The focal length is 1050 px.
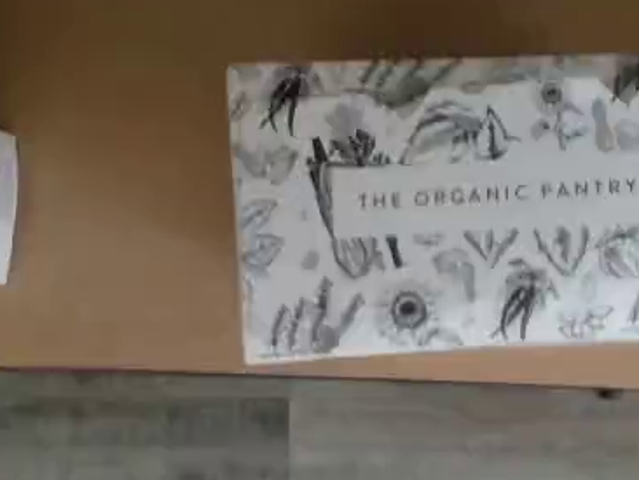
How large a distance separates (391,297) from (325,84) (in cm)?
4.7

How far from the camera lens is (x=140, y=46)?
41.2cm

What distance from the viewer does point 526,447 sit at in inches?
18.28

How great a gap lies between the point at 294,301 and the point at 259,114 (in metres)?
0.040

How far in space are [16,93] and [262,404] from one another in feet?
0.563

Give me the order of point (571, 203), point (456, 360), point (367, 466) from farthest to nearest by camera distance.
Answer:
point (367, 466) → point (456, 360) → point (571, 203)

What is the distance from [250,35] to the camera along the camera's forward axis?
16.11 inches

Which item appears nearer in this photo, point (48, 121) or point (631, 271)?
point (631, 271)

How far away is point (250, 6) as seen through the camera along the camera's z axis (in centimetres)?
41.0

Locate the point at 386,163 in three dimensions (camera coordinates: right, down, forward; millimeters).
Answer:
(14, -16, 216)

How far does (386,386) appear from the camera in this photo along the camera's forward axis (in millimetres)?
472

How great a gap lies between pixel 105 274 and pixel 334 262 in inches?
8.23

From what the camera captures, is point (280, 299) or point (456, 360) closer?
point (280, 299)

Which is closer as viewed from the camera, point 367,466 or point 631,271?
point 631,271

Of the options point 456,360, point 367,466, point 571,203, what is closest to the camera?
point 571,203

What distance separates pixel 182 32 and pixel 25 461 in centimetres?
20.9

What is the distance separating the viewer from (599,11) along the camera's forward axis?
1.313ft

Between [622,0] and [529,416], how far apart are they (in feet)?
0.601

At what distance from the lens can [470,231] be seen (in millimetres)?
214

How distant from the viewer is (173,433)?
1.571 ft

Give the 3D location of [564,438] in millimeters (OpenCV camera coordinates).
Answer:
(108, 87, 463)

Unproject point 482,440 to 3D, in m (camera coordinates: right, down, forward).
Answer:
(0.072, 0.088, 0.466)

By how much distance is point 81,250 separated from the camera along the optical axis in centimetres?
41.0
